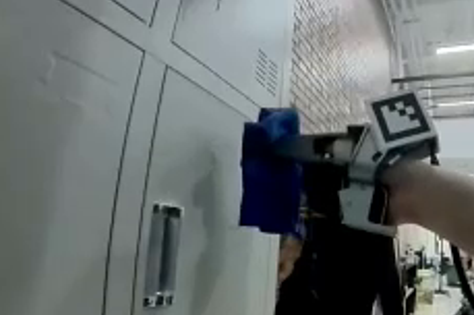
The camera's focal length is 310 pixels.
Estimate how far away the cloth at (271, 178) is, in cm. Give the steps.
Actual size ≈ 15.5 cm
Edges: (271, 108), (271, 233)
Size in the image = 233 - 108 = 125 px
Distance = focal length × actual size / size in the image = 310 × 15.5 / 125 = 38.4 cm
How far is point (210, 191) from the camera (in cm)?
37.4
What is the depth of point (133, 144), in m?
0.28
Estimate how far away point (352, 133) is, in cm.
33.9
